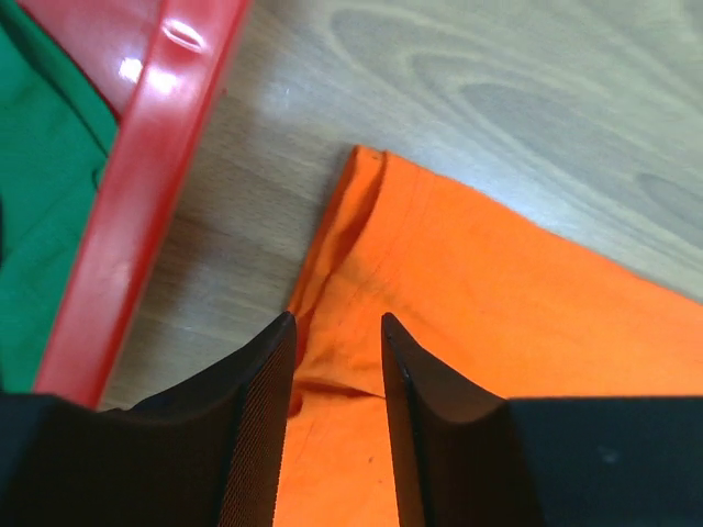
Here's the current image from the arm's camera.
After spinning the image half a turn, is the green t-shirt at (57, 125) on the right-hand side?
yes

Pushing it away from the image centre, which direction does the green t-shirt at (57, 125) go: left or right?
left

